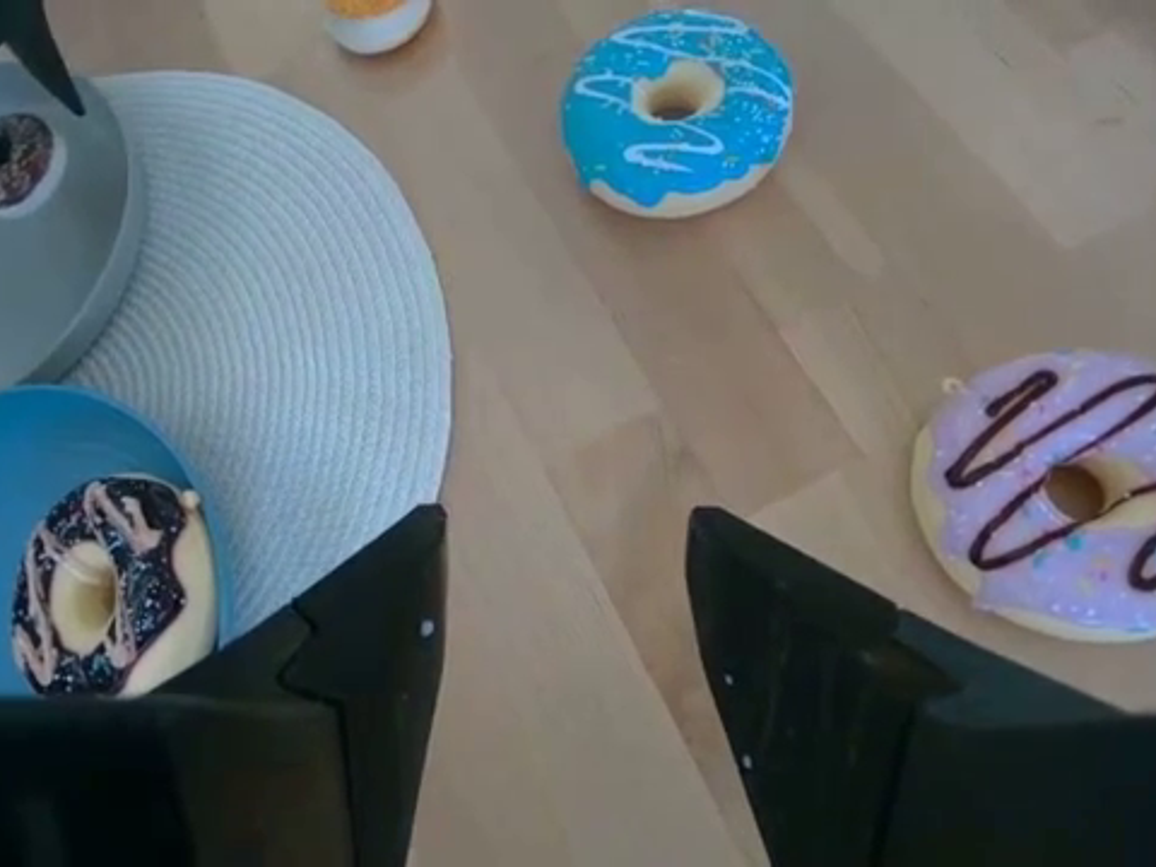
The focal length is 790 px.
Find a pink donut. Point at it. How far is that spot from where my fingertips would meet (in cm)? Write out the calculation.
Where the fingertips would meet: pixel (566, 566), depth ≈ 10.9 cm
Pink donut: pixel (1089, 492), depth ≈ 21.5 cm
Ahead = object depth - fingertip depth = 21.5 - 10.9 = 10.6 cm
Right of the fingertips ≈ 15.6 cm
Down from the fingertips ≈ -0.2 cm
Straight-line distance = √(ahead² + right² + down²) = √(10.6² + 15.6² + (-0.2)²) = 18.9 cm
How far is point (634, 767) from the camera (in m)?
0.24
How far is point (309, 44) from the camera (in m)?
0.37
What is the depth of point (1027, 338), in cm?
25.4
